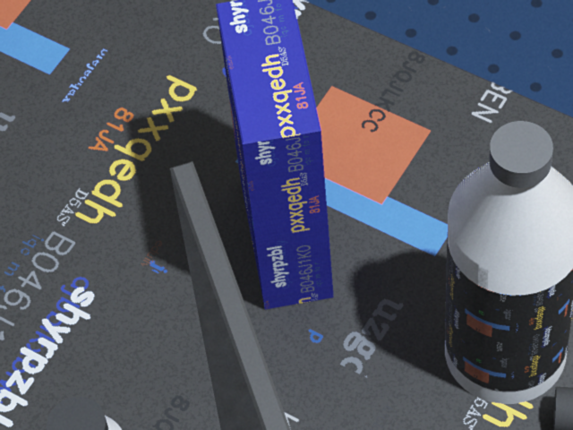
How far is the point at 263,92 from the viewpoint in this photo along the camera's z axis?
1.002m

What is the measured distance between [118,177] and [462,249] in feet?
0.931

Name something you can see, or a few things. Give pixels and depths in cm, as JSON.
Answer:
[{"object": "box", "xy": [277, 149], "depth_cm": 99.6}]

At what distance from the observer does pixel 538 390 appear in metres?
1.085

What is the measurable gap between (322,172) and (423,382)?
153mm

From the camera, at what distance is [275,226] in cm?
105.7

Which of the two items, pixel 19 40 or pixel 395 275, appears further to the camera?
pixel 19 40

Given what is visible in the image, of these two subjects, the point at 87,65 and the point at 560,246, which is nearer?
the point at 560,246

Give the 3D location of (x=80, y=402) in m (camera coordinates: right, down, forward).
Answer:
(-0.105, 0.095, 0.993)

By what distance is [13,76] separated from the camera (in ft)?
4.039

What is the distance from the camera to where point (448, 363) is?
1.103 meters

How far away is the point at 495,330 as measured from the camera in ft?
3.351

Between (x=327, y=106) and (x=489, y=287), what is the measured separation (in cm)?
25.4

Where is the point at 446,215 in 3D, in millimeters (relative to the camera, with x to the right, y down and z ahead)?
(94, 0, 1159)

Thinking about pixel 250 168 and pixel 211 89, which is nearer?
pixel 250 168

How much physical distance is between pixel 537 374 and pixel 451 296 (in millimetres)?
75

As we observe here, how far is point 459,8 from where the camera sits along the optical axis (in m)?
2.090

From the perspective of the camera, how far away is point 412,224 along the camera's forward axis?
115.7cm
